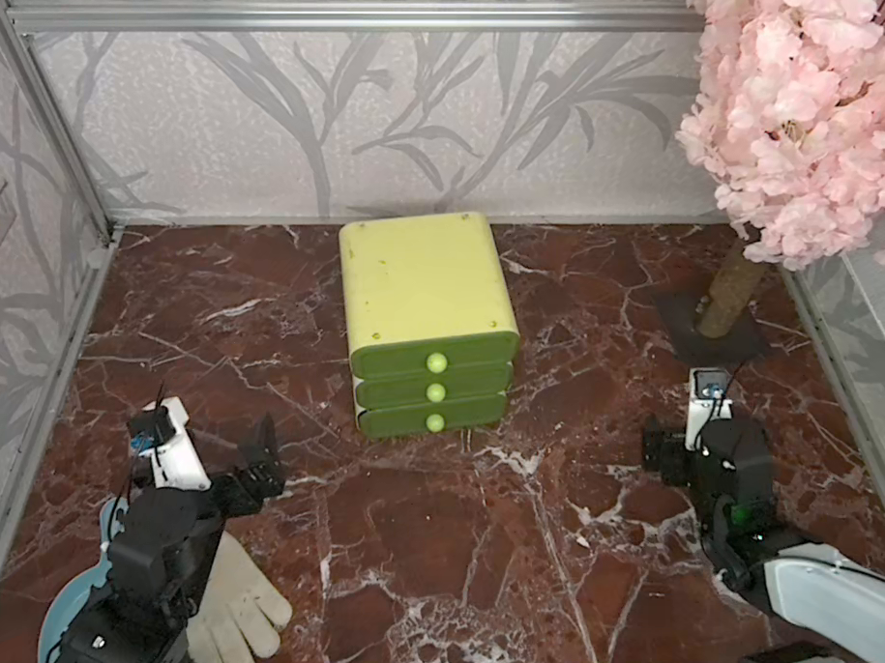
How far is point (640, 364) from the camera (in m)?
1.053
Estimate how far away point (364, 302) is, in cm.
83.8
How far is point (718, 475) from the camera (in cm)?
69.0
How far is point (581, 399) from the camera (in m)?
1.021
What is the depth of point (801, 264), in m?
0.864
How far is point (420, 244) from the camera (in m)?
0.905
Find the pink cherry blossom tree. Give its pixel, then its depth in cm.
(870, 82), 68.0 cm
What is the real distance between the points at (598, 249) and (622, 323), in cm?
15.3
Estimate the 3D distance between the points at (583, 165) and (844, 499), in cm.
61.2
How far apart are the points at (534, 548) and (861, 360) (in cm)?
59.9
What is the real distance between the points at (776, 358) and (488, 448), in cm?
46.4
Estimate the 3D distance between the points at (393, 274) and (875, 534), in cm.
68.7
